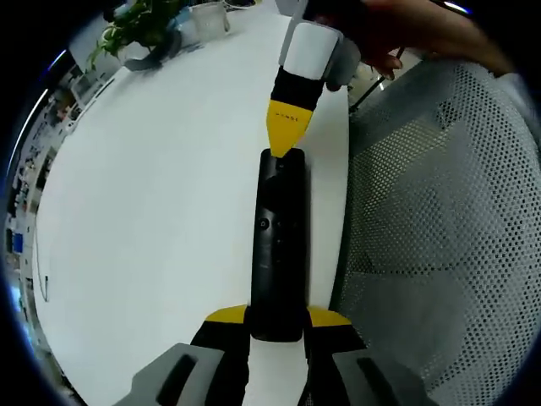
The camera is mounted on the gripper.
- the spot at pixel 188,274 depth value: 134 mm
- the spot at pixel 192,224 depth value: 146 mm
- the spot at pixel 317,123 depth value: 172 mm
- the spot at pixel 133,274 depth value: 133 mm
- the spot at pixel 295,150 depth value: 130 mm
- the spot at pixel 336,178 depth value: 152 mm
